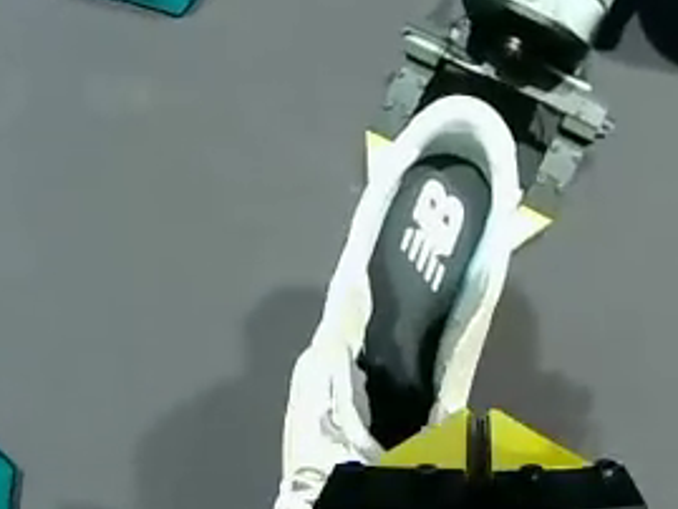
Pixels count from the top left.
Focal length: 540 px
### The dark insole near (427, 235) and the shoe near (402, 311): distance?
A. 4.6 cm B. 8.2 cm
A

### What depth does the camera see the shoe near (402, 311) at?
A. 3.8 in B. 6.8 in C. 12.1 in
C

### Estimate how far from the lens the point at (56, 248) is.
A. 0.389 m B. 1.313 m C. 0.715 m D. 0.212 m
A

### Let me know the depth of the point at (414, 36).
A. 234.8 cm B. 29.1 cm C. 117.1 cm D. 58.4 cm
B

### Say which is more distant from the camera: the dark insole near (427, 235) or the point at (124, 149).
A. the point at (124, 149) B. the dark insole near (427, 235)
A

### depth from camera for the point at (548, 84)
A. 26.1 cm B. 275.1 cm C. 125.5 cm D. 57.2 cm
A

